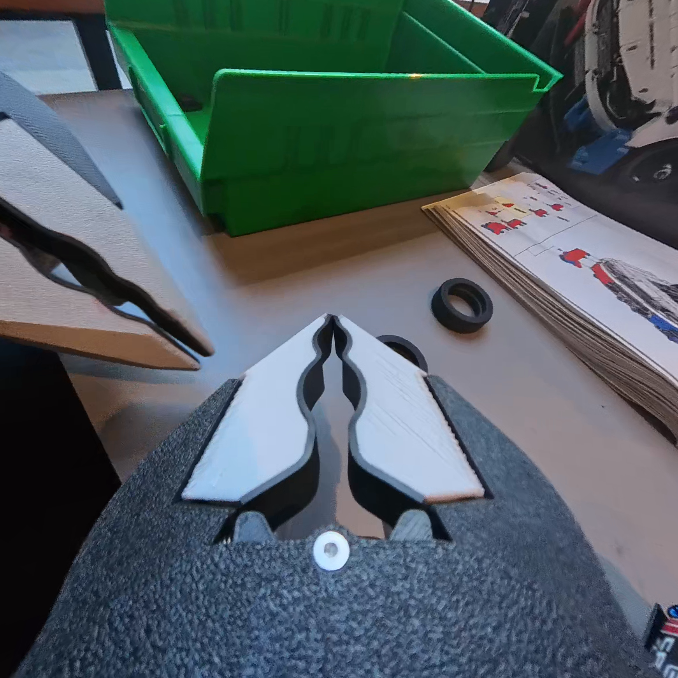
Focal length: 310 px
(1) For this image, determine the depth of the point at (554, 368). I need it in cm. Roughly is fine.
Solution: 23 centimetres from the camera.
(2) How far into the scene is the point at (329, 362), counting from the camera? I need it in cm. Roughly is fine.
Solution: Its depth is about 19 centimetres.
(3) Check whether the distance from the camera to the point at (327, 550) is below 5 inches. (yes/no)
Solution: yes
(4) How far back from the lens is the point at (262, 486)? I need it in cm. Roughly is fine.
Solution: That's 6 centimetres.
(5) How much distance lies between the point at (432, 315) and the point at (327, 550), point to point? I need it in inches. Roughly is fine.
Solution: I get 8 inches.
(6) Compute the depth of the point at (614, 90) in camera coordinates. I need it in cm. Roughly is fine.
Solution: Approximately 32 centimetres.
